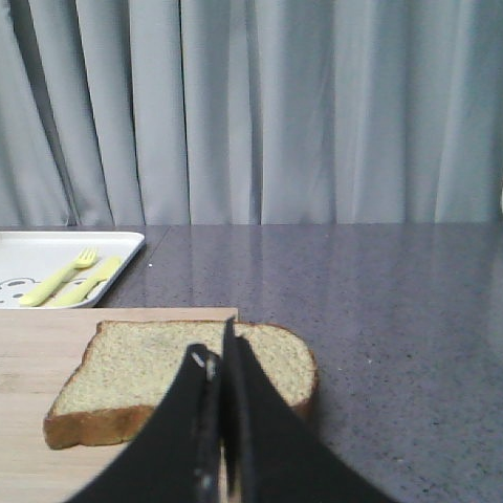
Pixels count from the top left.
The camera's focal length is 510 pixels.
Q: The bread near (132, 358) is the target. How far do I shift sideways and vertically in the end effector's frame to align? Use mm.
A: 51 mm to the left, 107 mm down.
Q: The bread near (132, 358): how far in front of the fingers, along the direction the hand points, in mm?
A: 170 mm.
